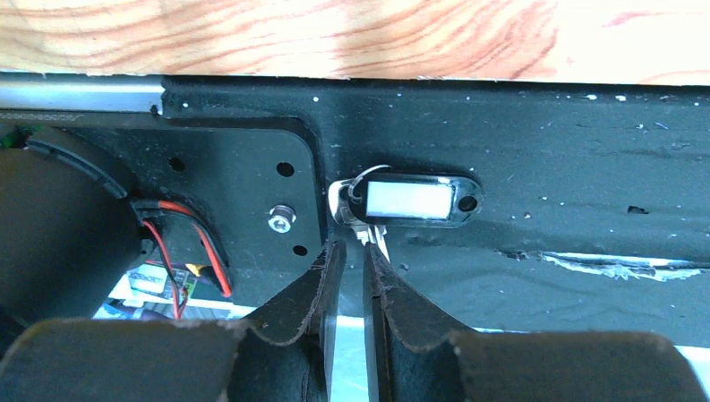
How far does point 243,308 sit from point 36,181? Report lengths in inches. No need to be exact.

4 in

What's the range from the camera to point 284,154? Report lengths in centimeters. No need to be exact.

13 cm

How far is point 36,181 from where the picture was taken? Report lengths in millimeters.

123 mm

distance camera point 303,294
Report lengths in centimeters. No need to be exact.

9 cm

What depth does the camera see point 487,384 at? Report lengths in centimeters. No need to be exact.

3 cm

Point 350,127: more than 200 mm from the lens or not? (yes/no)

No

